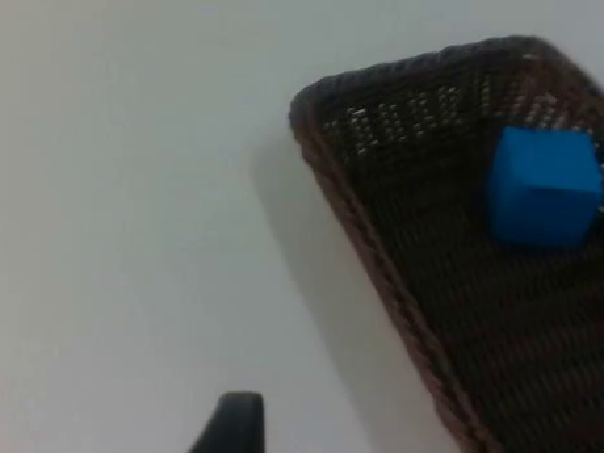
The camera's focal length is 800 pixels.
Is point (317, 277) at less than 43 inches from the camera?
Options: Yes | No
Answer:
Yes
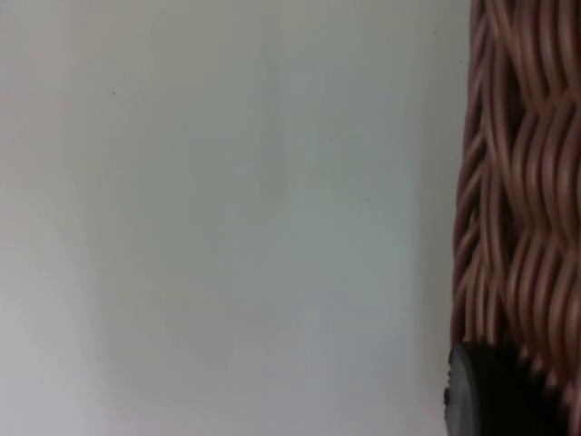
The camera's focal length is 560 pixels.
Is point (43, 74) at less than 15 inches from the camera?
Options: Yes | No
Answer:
Yes
